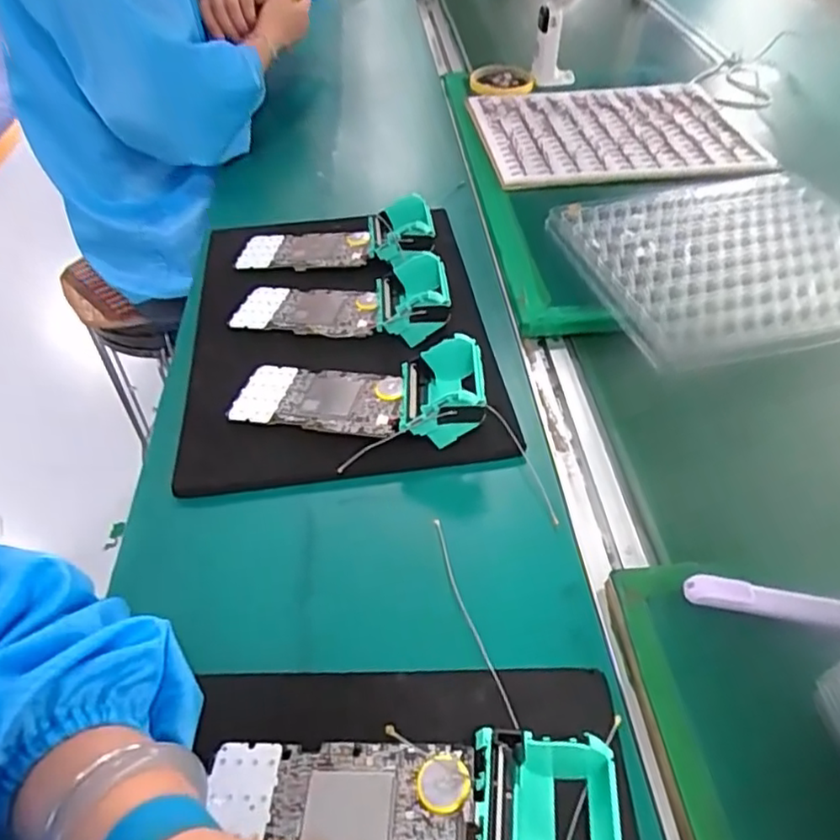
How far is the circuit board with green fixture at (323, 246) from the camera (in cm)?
62.1
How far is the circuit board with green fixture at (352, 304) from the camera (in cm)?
55.9
